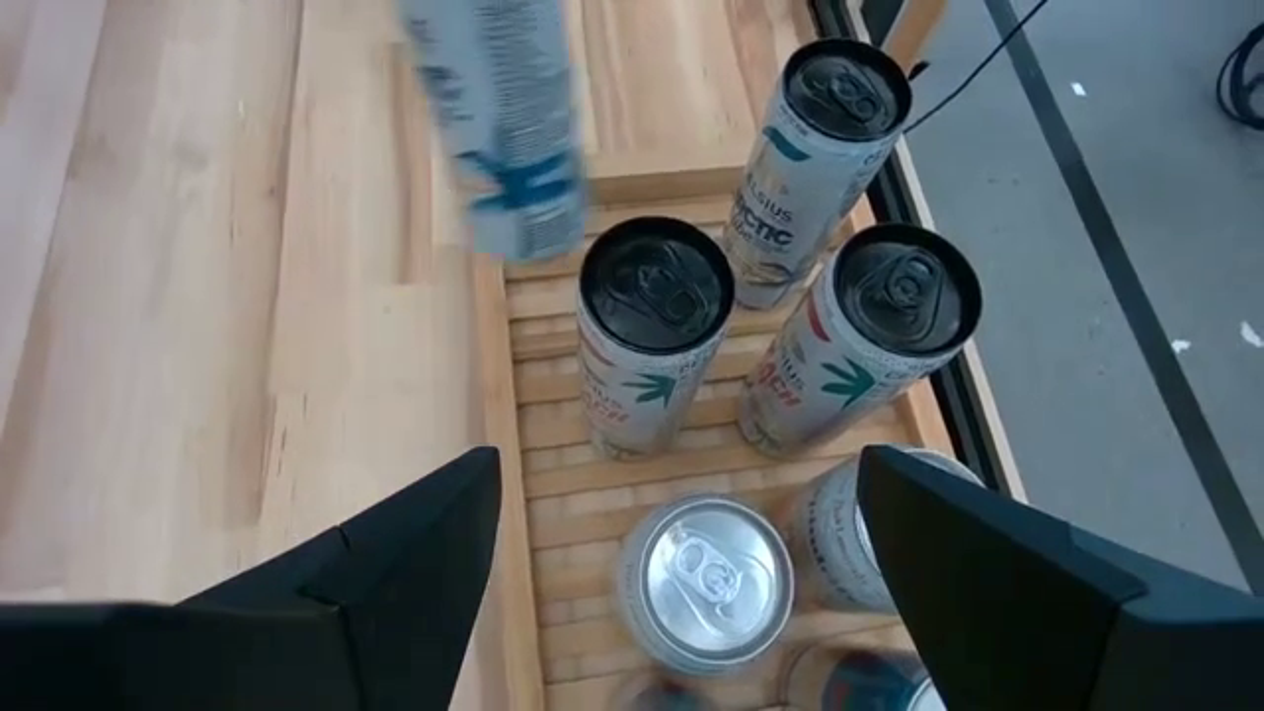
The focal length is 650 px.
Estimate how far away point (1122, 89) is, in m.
1.565
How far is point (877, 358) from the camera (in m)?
0.231
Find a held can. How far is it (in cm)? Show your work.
Position in the image: (494, 119)
Endpoints: (442, 135), (576, 110)
Size in the image = sqrt((576 - 442)^2 + (135 - 110)^2) = 136 px
True size: about 5.0 cm
Depth = focal length * true size / size in the image = 650 * 5.0 / 136 = 23.9 cm
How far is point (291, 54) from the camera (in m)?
0.458
